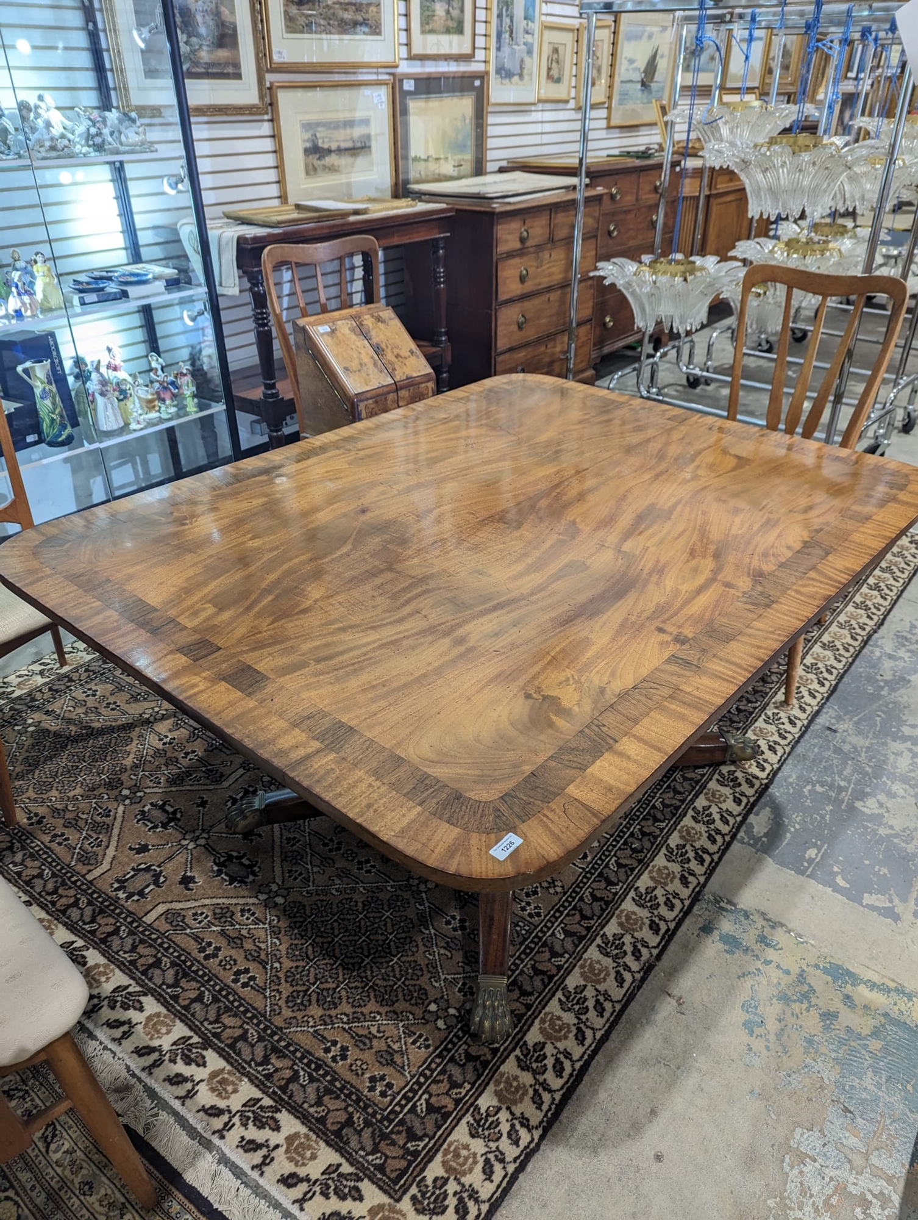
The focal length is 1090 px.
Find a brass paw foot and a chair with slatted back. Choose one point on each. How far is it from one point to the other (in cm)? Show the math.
Brass paw foot: at (261, 810), depth ~ 235.5 cm
Chair with slatted back: at (807, 365), depth ~ 260.7 cm
Gap in the image plane ~ 161.7 cm
Depth gap = 260.7 - 235.5 = 25.2 cm
Straight-line distance = sqrt(gap in the image plane**2 + depth gap**2) = sqrt(161.7**2 + 25.2**2) = 163.7 cm
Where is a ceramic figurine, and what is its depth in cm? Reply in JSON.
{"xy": [46, 402], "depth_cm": 327.0}
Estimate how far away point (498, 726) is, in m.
1.67
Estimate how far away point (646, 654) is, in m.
1.77
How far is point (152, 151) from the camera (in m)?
3.23
